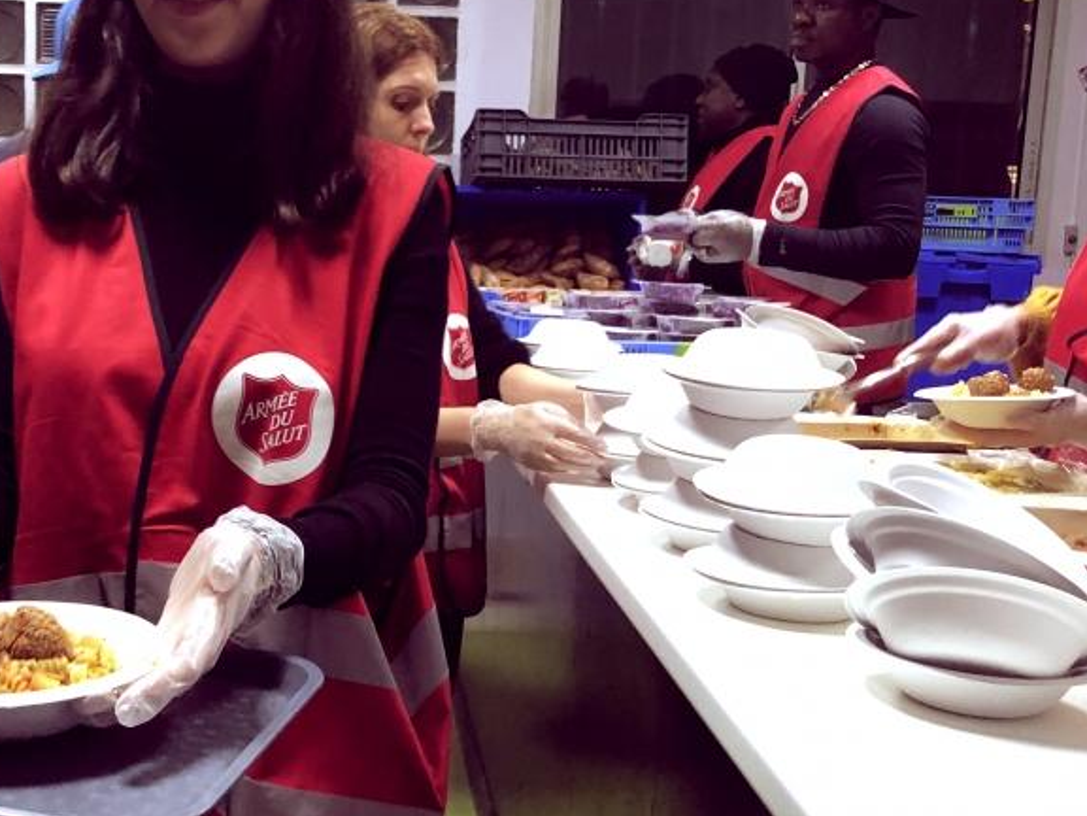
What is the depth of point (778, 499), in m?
1.246
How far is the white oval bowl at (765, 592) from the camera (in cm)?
123.8
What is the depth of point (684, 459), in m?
1.544
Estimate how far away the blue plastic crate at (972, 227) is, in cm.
461.3
